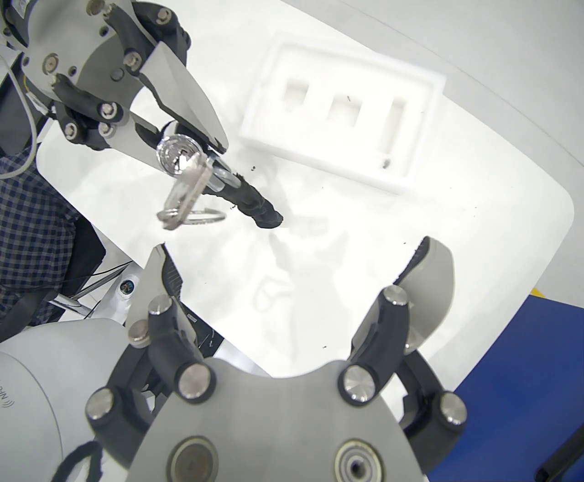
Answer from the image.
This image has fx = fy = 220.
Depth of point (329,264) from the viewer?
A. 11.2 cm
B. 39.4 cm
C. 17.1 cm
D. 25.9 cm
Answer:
B. 39.4 cm
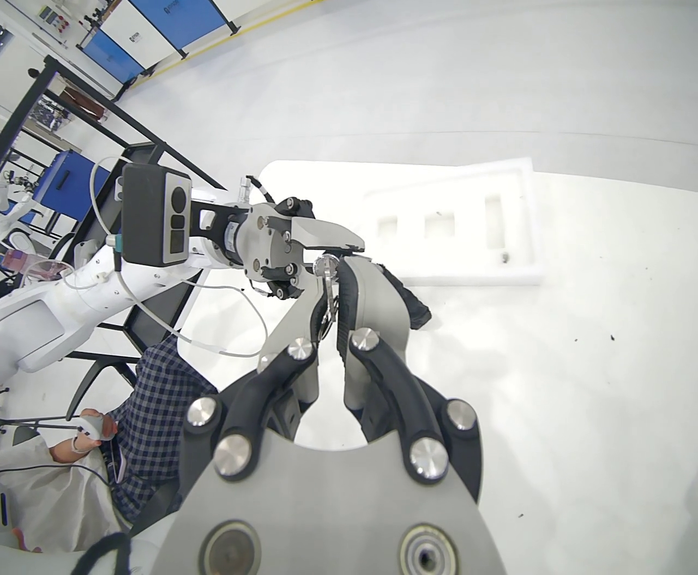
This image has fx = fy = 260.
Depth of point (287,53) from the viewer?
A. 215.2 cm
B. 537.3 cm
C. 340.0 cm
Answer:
A. 215.2 cm
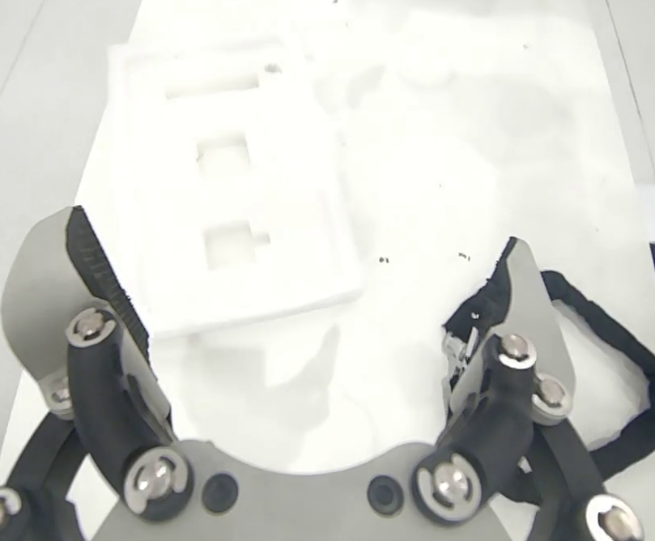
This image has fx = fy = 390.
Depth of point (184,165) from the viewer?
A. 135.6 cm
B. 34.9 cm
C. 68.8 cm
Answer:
B. 34.9 cm
